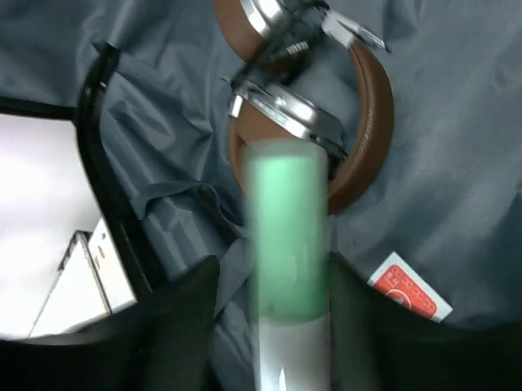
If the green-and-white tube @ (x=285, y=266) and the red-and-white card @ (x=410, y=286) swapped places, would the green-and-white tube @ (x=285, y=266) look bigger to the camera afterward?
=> no
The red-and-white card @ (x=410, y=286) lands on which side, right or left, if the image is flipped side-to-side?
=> left
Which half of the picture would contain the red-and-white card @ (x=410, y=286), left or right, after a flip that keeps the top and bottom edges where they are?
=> left
